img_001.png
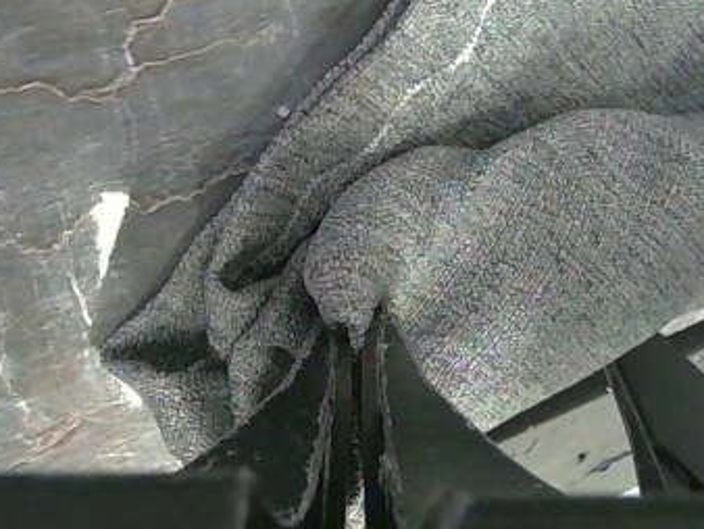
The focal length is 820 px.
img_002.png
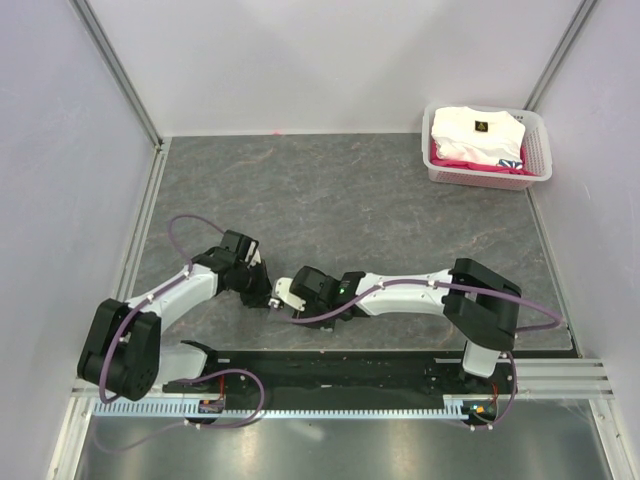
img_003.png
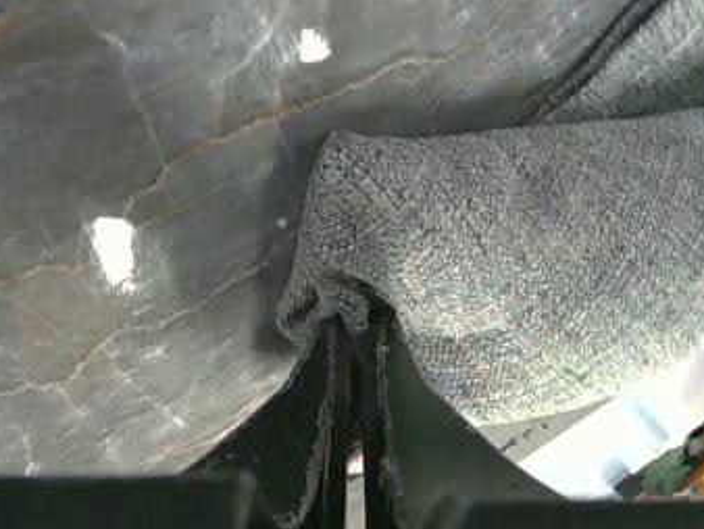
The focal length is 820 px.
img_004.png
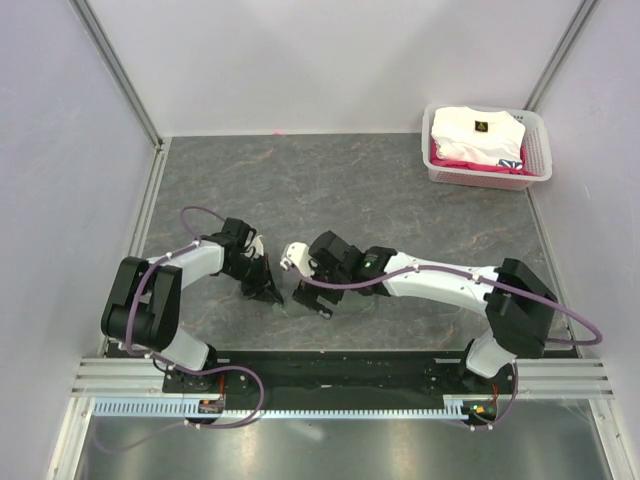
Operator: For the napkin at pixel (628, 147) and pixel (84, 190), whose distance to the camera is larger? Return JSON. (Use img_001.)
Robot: {"value": "napkin at pixel (628, 147)"}
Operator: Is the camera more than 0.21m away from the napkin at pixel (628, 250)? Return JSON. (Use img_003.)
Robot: {"value": false}
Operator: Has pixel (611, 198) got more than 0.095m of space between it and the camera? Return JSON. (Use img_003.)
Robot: {"value": true}
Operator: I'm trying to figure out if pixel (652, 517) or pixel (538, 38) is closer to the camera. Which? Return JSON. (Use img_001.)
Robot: {"value": "pixel (652, 517)"}
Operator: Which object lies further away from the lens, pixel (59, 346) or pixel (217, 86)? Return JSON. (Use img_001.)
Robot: {"value": "pixel (59, 346)"}
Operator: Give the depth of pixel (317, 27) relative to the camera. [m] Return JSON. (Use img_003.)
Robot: {"value_m": 0.108}
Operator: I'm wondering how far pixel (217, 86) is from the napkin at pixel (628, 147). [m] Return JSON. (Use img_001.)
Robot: {"value_m": 0.088}
